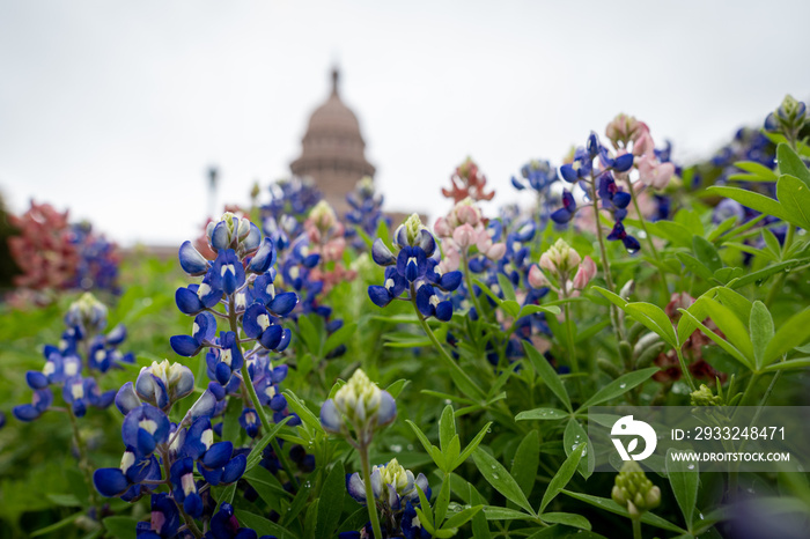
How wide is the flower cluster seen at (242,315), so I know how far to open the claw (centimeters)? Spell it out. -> six centimetres
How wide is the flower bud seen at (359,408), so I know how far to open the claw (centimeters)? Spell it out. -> three centimetres
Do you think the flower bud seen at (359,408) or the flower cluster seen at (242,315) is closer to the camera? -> the flower bud
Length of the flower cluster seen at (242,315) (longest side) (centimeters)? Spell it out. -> ten centimetres
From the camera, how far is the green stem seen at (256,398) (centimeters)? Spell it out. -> twenty-three centimetres
